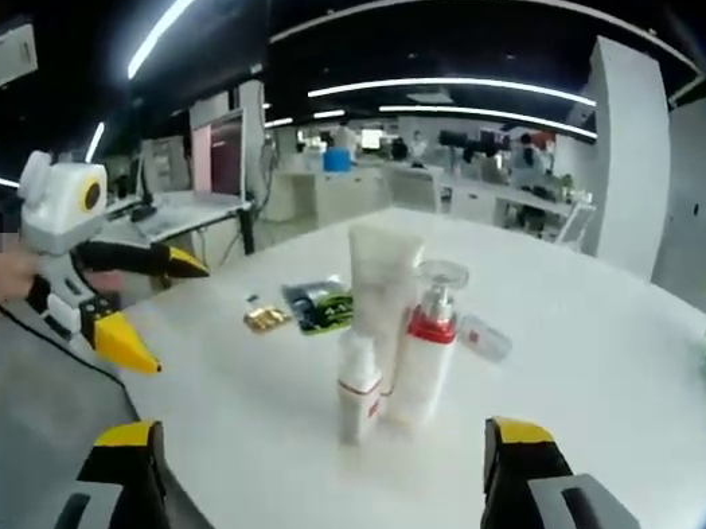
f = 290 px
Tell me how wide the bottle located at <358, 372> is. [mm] around 31mm
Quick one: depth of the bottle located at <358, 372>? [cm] around 20.3cm
